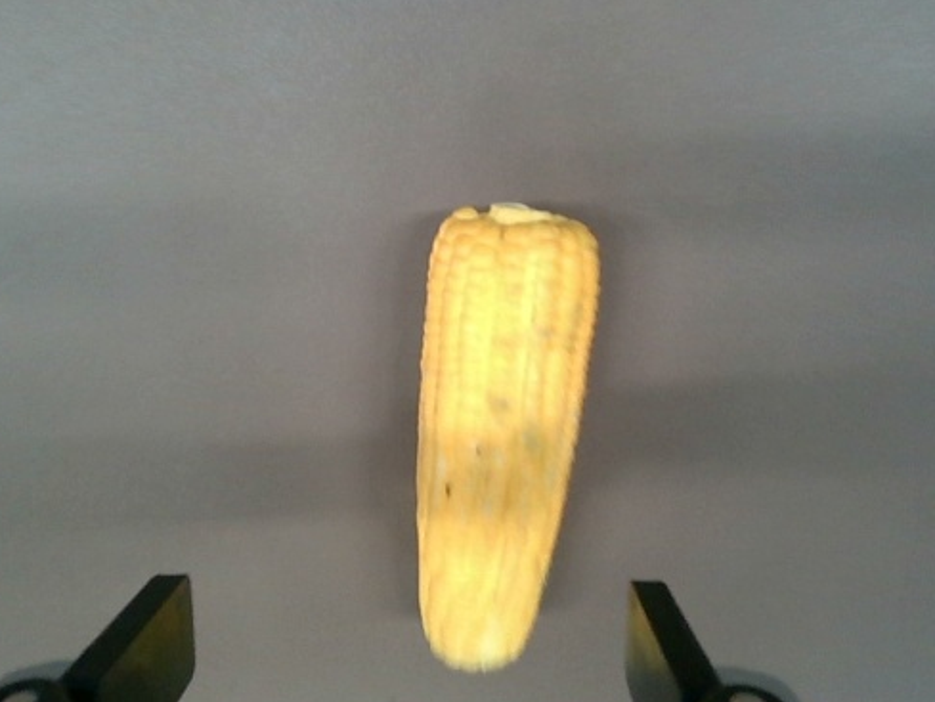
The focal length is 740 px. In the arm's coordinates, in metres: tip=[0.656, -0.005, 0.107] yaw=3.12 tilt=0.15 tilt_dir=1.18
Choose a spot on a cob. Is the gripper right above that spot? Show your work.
Cob: at (500, 431)
Where the gripper would land: (439, 472)
Offset right in the image ≈ 0.019 m
Offset up in the image ≈ 0.016 m
Image right, in the arm's axes = (cos(yaw), sin(yaw)) = (cos(3.12), sin(3.12)) = (-1.000, 0.022)
Image up, in the arm's axes = (-sin(yaw), cos(yaw)) = (-0.022, -1.000)
Move = offset right * image right + offset up * image up = 0.019 * (-1.000, 0.022) + 0.016 * (-0.022, -1.000) = (-0.019, -0.016) m
Goal = tip + move = (0.656, -0.005) + (-0.019, -0.016) = (0.637, -0.021) m
Length of the move = sqrt((-0.019)^2 + (-0.016)^2) = 0.025 m
Lined up (within 0.02 m)? 0.025 >= 0.02, so no
